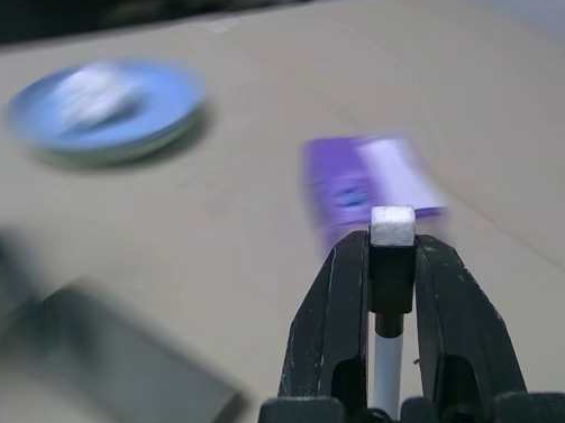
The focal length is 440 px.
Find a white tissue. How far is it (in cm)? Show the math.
Location: (96, 93)
Endpoints: (59, 110), (129, 77)
Size in the image = √((129 − 59)² + (110 − 77)²) = 77 px
Real size ≈ 8.7 cm
Depth = focal length × real size / size in the image = 440 × 8.7 / 77 = 49.7 cm
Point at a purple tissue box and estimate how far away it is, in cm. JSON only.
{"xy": [353, 174], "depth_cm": 39.6}
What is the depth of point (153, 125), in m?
0.487
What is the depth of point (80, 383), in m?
0.292
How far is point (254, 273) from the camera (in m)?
0.382
